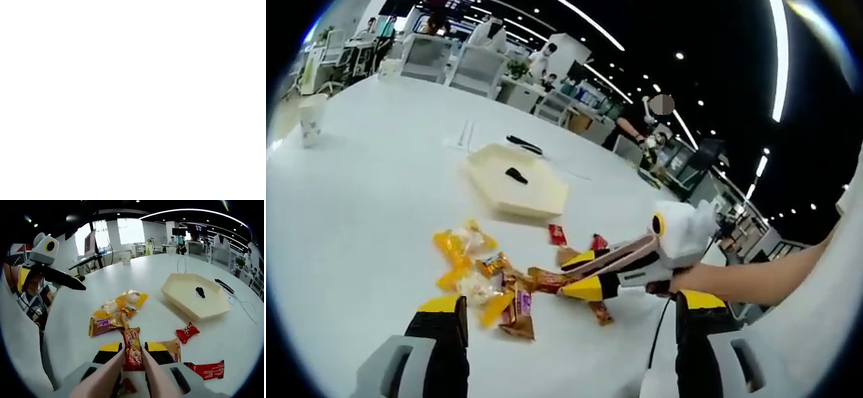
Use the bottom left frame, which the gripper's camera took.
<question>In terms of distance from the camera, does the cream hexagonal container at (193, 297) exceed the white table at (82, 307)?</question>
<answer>no</answer>
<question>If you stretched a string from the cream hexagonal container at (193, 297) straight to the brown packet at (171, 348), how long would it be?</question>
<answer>164 millimeters</answer>
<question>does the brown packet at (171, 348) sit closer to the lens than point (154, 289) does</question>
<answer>yes</answer>
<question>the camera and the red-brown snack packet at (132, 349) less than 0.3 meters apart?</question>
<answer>yes</answer>
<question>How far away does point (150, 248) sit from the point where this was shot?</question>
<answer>3135 millimeters</answer>
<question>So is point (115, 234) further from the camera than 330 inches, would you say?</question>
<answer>no</answer>
